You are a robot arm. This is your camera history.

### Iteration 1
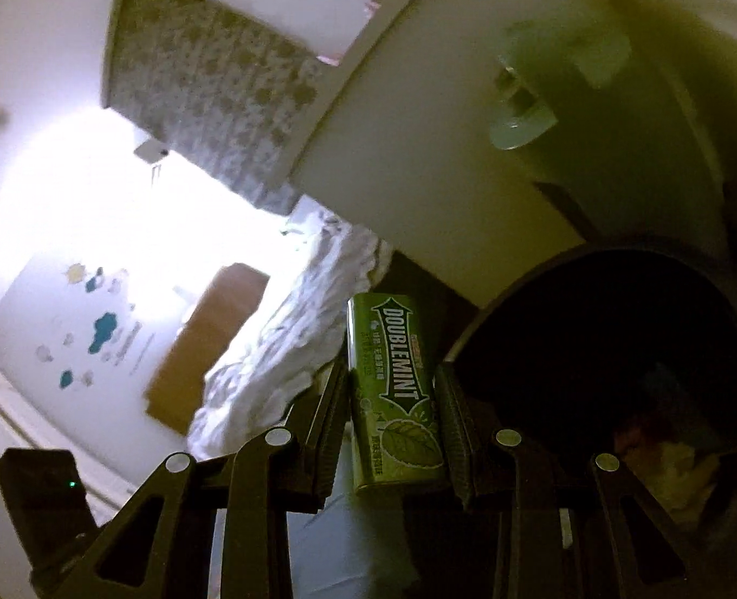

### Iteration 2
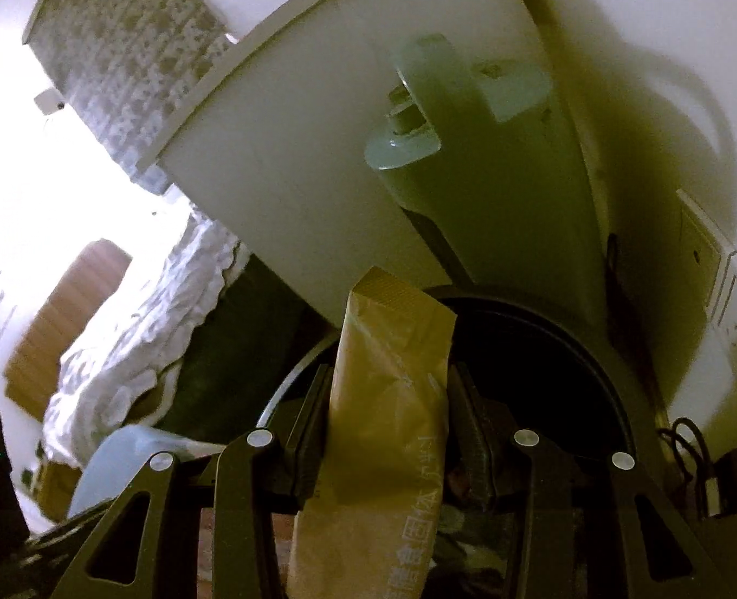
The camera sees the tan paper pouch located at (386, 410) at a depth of 9.9 cm.
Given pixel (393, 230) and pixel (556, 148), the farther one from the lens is pixel (393, 230).

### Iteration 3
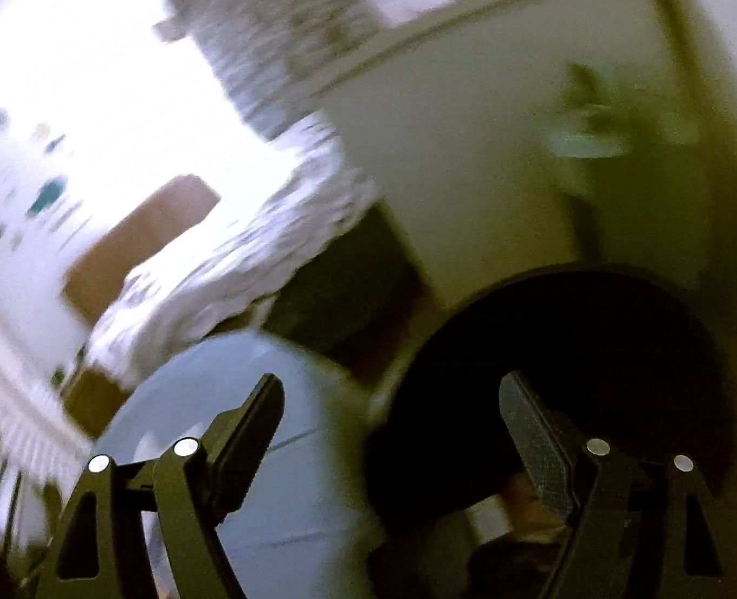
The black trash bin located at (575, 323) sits 26.1 cm from the camera.
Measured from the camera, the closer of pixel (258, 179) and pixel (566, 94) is pixel (566, 94).
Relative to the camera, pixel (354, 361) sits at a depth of 81.3 cm.
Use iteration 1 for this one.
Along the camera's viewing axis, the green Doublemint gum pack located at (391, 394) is 11.2 cm out.
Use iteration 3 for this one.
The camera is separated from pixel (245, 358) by 30.0 cm.
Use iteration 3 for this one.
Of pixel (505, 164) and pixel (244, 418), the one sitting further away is pixel (505, 164).
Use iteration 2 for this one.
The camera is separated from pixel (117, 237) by 225.2 cm.
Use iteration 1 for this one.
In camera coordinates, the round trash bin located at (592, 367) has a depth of 26.4 cm.
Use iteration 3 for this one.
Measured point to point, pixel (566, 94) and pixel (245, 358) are 48.9 cm apart.
